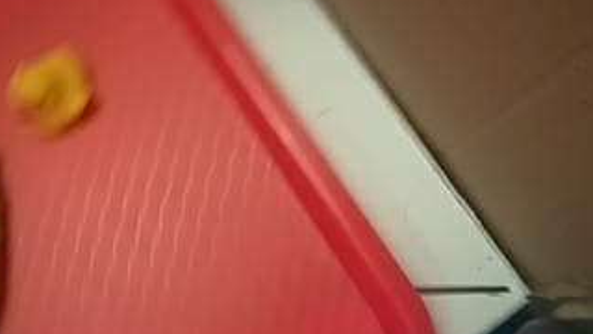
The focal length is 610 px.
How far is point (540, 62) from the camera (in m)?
0.173
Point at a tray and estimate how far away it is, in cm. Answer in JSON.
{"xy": [239, 260], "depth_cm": 25.6}
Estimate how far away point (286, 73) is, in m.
0.277
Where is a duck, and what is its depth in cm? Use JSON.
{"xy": [52, 91], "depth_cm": 26.9}
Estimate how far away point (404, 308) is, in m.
0.239
